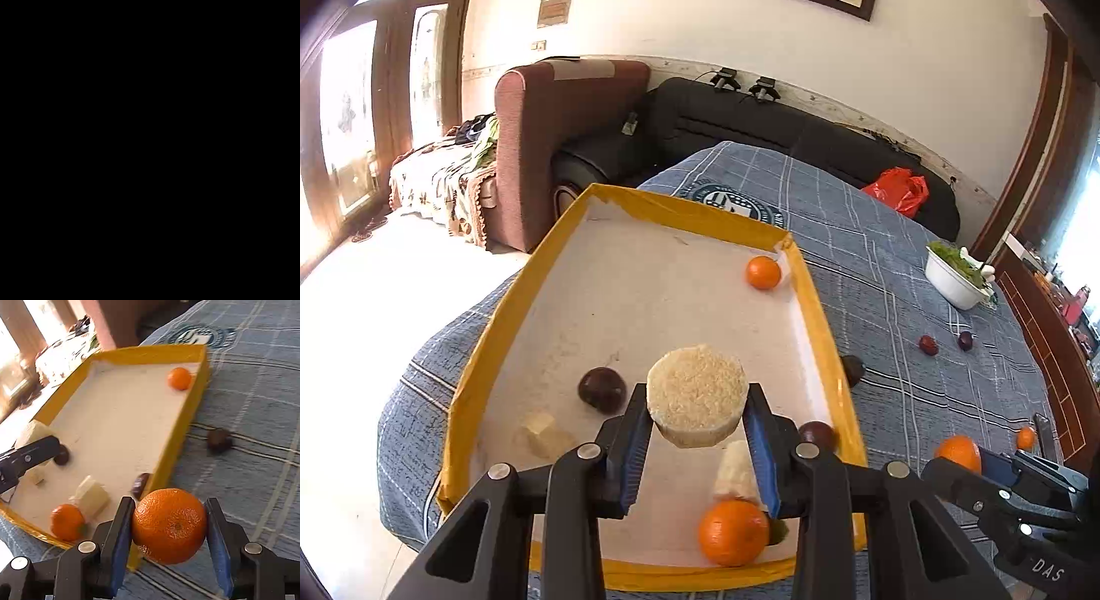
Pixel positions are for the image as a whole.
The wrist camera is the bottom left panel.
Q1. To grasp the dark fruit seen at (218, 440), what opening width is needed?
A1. Approx. 1.1 inches.

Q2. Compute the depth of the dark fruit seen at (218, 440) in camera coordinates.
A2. Approx. 8.9 inches.

